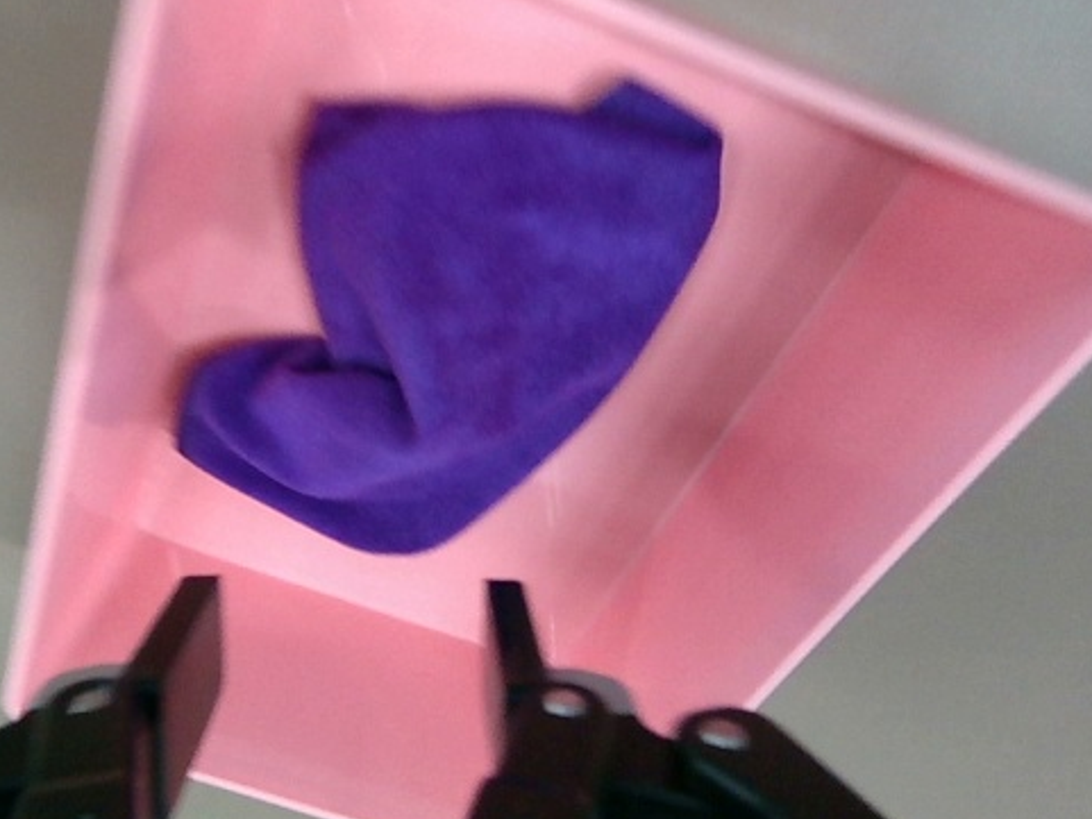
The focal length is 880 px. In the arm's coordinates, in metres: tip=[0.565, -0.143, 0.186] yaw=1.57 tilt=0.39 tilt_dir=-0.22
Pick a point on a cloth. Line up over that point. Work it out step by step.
Cloth: pixel (498, 248)
Going straight down, the gripper lands at: (418, 279)
Error right in the picture ≈ 0.026 m
Error up in the picture ≈ 0.008 m
Picture right, in the arm's axes = (cos(yaw), sin(yaw)) = (cos(1.57), sin(1.57)) = (0.001, 1.000)
Picture up, in the arm's axes = (-sin(yaw), cos(yaw)) = (-1.000, 0.001)
Move = error right * picture right + error up * picture up = 0.026 * (0.001, 1.000) + 0.008 * (-1.000, 0.001) = (-0.008, 0.026) m
Target = tip + move = (0.565, -0.143) + (-0.008, 0.026) = (0.557, -0.117) m
Length of the move = sqrt((-0.008)^2 + 0.026^2) = 0.027 m
Already lined up (within 0.02 m)? 0.027 >= 0.02, so no
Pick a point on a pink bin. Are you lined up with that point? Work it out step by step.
Pink bin: pixel (897, 291)
Going straight down, the gripper lands at: (418, 279)
Error right in the picture ≈ 0.155 m
Error up in the picture ≈ 0.001 m
Picture right, in the arm's axes = (cos(yaw), sin(yaw)) = (cos(1.57), sin(1.57)) = (0.001, 1.000)
Picture up, in the arm's axes = (-sin(yaw), cos(yaw)) = (-1.000, 0.001)
Move = error right * picture right + error up * picture up = 0.155 * (0.001, 1.000) + 0.001 * (-1.000, 0.001) = (-0.001, 0.155) m
Target = tip + move = (0.565, -0.143) + (-0.001, 0.155) = (0.564, 0.012) m
Length of the move = sqrt((-0.001)^2 + 0.155^2) = 0.155 m
Lined up (within 0.02 m)? 0.155 >= 0.02, so no
